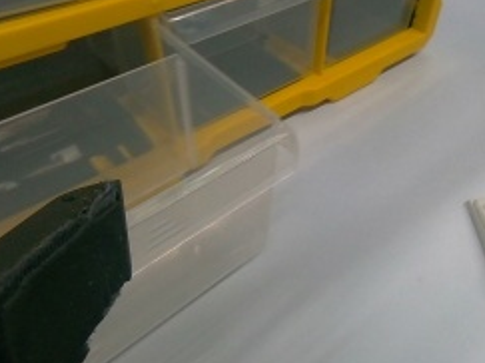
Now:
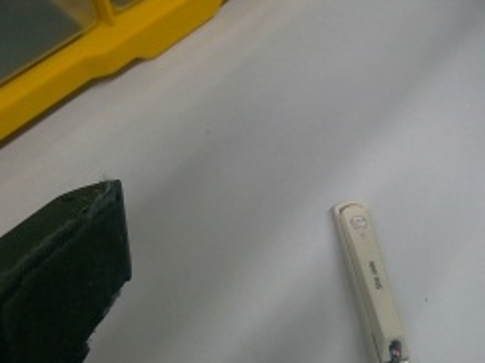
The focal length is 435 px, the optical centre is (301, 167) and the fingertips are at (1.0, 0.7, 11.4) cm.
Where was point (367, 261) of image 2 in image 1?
out of view
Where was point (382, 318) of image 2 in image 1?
out of view
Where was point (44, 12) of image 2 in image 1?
[276, 65]
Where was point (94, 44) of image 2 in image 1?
[309, 84]
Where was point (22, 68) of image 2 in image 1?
[266, 94]
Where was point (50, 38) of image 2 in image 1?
[281, 79]
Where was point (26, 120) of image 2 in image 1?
[263, 125]
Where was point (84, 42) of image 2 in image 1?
[302, 83]
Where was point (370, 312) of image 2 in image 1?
out of view
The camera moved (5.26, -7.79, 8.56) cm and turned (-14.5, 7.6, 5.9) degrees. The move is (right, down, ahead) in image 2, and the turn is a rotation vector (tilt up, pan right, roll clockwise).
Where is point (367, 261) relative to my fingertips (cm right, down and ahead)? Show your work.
Match in image 1: out of view, so can't triangulate
Depth ~ 17.7 cm
Right of the camera = (x - centre x) * depth / focal length = (367 - 301) * 17.7 / 435 = 2.7 cm
Down from the camera = (y - centre y) * depth / focal length = (261 - 167) * 17.7 / 435 = 3.8 cm
Offset = (right, down, depth) - fingertips = (2.7, 3.8, 17.7) - (1.0, 0.7, 11.4) = (1.7, 3.1, 6.3) cm
Would closing now pinch that exact spot? no
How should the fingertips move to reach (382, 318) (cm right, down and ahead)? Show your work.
Match in image 1: out of view, so can't triangulate
Depth ~ 16.3 cm
Right of the camera = (x - centre x) * depth / focal length = (382 - 301) * 16.3 / 435 = 3.0 cm
Down from the camera = (y - centre y) * depth / focal length = (318 - 167) * 16.3 / 435 = 5.7 cm
Offset = (right, down, depth) - fingertips = (3.0, 5.7, 16.3) - (1.0, 0.7, 11.4) = (2.0, 5.0, 4.9) cm
Would closing now pinch that exact spot? no
